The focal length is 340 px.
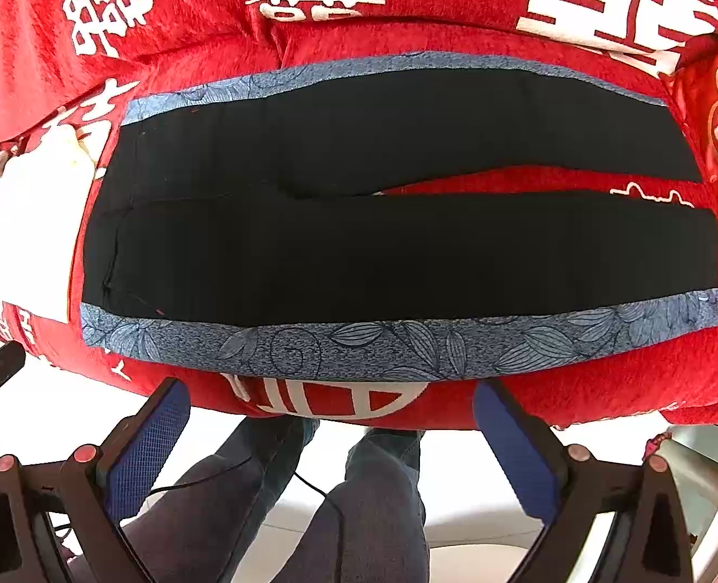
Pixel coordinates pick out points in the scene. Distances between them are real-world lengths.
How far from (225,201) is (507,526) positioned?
3.303 feet

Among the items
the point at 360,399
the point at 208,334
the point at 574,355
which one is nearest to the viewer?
the point at 208,334

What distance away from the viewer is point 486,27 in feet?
1.093

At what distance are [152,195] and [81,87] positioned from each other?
0.484 metres

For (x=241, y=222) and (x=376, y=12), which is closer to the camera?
(x=241, y=222)

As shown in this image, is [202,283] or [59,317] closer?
[202,283]

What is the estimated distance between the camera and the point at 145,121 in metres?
0.246

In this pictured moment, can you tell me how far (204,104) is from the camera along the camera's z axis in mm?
246

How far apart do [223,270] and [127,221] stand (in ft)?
0.358

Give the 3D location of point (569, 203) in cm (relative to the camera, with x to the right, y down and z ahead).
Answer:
(21.1, -8.5, 27.9)

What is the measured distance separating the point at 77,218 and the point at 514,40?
0.685 m

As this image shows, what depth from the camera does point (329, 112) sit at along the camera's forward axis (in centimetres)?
25.3

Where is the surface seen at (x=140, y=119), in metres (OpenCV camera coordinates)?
(-0.211, -0.170, 0.247)

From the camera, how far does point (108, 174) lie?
24.1 cm

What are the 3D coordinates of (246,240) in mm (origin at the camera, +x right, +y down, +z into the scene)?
(-77, -35, 220)

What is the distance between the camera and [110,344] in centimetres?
22.0

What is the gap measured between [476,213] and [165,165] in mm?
256

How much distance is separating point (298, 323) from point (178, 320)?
90 mm

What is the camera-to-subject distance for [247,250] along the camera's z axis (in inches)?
8.64

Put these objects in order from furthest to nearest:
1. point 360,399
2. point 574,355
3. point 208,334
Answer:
point 360,399
point 574,355
point 208,334

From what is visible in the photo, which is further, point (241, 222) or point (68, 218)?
point (68, 218)

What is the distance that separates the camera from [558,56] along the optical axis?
32.0 cm

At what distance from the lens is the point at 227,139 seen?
0.237 m
